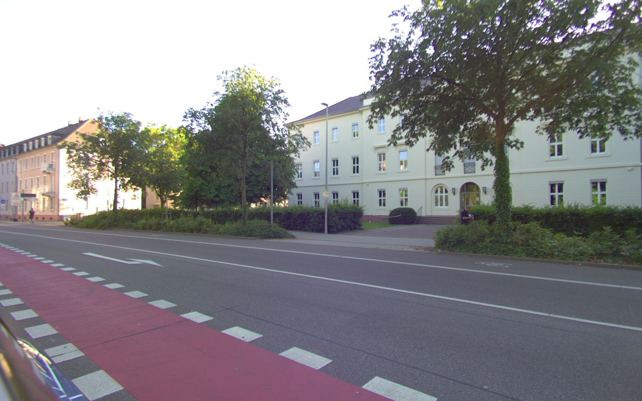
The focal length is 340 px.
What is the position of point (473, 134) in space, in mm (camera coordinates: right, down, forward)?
(6205, -2611, 13856)

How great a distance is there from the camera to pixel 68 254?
37.3ft

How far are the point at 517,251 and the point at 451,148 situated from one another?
4202mm

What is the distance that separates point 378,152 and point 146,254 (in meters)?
30.3

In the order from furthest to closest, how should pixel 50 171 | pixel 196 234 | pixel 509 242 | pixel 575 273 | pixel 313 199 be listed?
pixel 50 171 > pixel 313 199 > pixel 196 234 > pixel 509 242 > pixel 575 273

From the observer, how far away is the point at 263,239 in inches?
723

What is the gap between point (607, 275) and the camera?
794 centimetres

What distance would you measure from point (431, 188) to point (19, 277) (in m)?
32.2

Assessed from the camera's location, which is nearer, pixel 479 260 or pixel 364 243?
pixel 479 260

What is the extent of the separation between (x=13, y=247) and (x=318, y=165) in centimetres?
3317

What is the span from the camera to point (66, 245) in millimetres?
14518

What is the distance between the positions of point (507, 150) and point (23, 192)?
61.6 m

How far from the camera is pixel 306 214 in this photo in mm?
23673

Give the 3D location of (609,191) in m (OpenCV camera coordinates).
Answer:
(21.41, -0.64, 25.40)

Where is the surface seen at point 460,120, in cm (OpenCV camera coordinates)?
(470, -261, 1140)

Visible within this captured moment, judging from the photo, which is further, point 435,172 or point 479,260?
point 435,172

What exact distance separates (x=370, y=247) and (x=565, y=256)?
6.72m

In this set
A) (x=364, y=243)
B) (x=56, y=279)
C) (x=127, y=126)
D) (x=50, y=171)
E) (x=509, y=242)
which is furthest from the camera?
(x=50, y=171)

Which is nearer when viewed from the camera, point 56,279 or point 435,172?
point 56,279

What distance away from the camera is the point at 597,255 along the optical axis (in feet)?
33.2

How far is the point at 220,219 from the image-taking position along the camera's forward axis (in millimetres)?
29492

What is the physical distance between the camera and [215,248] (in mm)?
13735

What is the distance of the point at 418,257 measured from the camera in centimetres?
1116
